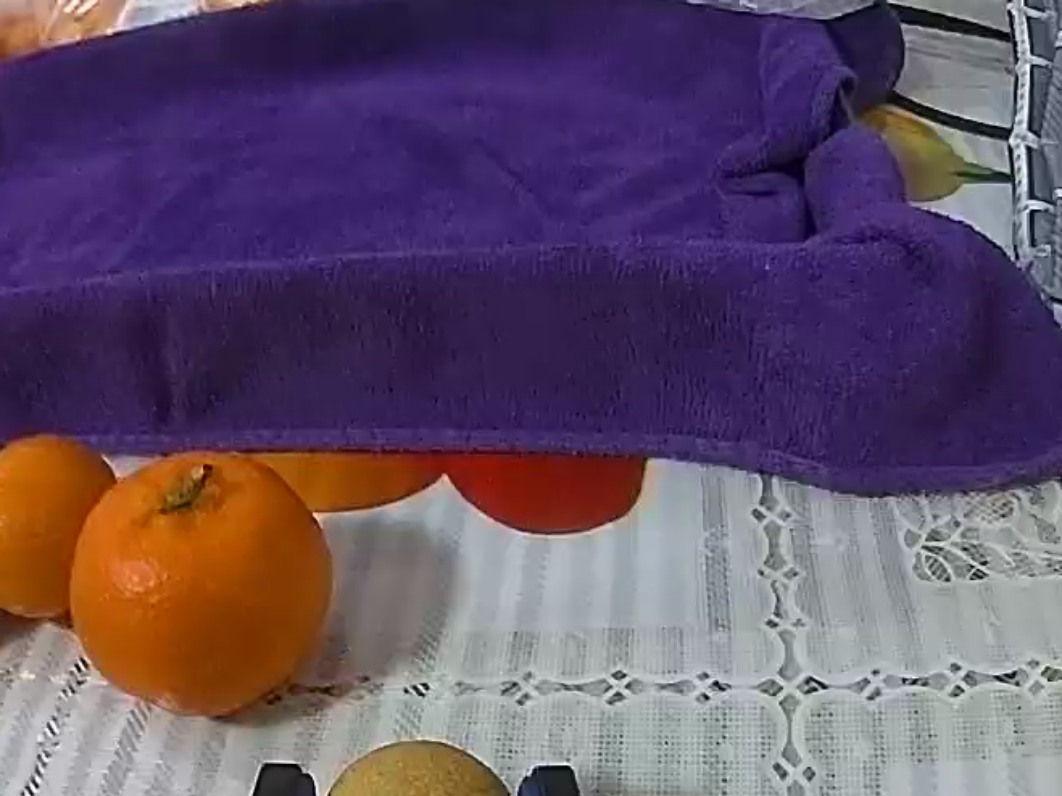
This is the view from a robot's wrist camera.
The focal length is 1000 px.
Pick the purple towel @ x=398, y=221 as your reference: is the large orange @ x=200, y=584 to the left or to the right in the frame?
left
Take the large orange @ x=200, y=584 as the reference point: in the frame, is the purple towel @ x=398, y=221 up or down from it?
up
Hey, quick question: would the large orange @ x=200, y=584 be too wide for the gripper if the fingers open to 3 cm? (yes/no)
Yes
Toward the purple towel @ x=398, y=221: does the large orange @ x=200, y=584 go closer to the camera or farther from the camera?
farther
